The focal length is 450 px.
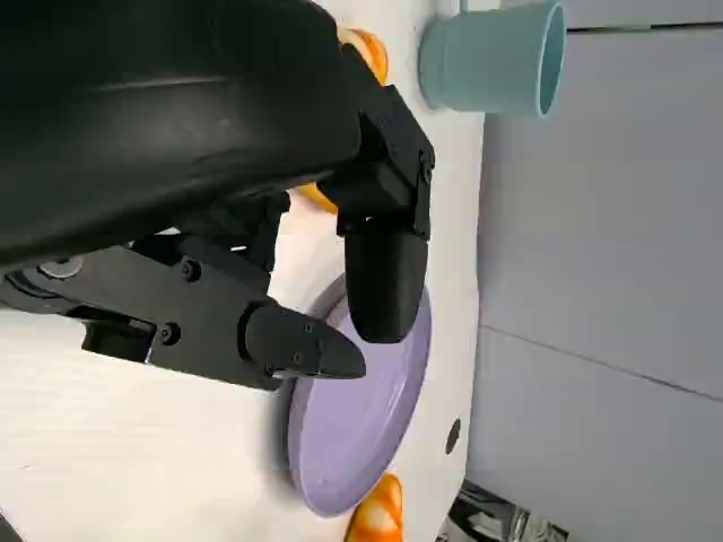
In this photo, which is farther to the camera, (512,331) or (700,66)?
(512,331)

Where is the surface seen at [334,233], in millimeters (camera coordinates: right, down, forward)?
(-22, -27, 308)

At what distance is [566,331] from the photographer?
61.4cm

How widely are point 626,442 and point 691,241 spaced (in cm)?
31.3

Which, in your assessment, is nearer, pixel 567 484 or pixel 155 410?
pixel 155 410

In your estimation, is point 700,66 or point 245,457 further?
point 700,66

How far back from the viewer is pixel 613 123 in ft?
1.590

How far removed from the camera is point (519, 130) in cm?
54.2

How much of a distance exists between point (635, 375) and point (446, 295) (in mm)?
289

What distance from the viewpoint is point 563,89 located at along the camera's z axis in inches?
19.63

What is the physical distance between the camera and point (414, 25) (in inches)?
13.65

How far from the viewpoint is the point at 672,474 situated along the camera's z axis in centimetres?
61.5

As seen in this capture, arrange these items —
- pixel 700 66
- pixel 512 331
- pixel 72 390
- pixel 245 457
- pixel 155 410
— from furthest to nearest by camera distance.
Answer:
pixel 512 331
pixel 700 66
pixel 245 457
pixel 155 410
pixel 72 390

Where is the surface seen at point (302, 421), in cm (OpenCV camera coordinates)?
(-4.0, 9.2, 27.2)

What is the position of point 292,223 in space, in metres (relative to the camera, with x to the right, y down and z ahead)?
(-0.045, -0.030, 0.267)

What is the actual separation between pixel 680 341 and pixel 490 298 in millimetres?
239

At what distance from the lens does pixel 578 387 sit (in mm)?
638

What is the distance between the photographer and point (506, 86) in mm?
330

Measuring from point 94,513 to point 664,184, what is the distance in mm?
569

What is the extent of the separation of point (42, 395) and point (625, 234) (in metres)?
0.567

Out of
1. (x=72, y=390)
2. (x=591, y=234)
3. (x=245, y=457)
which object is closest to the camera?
(x=72, y=390)

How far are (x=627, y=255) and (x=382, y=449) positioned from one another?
37.3 centimetres

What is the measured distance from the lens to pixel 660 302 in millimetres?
536
